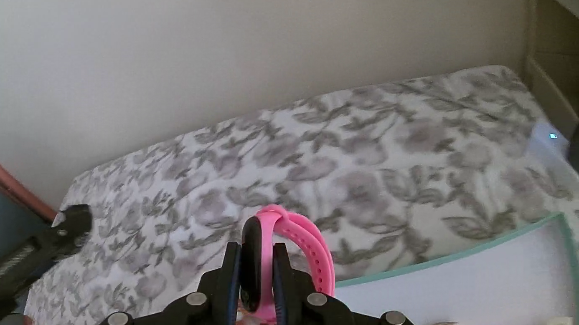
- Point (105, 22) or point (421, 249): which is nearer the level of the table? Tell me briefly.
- Point (421, 249) is lower.
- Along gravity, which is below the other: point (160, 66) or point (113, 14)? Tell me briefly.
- It's point (160, 66).
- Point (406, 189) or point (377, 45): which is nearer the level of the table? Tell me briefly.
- Point (406, 189) is lower.
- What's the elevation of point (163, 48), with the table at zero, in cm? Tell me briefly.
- It's 17.9 cm up.
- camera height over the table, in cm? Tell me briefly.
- It's 26.5 cm up.
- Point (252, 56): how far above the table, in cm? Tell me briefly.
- It's 9.0 cm up.
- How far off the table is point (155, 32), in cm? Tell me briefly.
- Its height is 21.5 cm.
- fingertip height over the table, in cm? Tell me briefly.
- I'd estimate 15.3 cm.
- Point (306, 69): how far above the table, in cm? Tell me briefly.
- It's 3.4 cm up.
